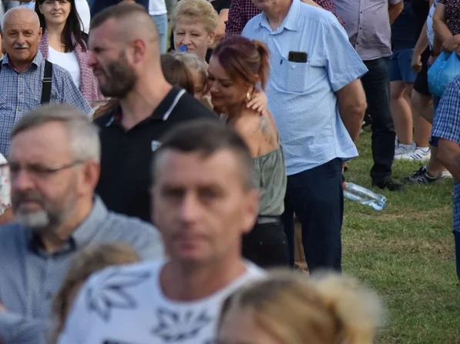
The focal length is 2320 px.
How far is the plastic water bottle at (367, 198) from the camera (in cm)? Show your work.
Opposite edges: (343, 187), (386, 204)
Actual size ≈ 34.4 cm
Size in the image = √((386 − 343)² + (204 − 187)²) = 46 px
Distance = focal length × actual size / size in the image = 2320 × 34.4 / 46 = 1735.0 cm
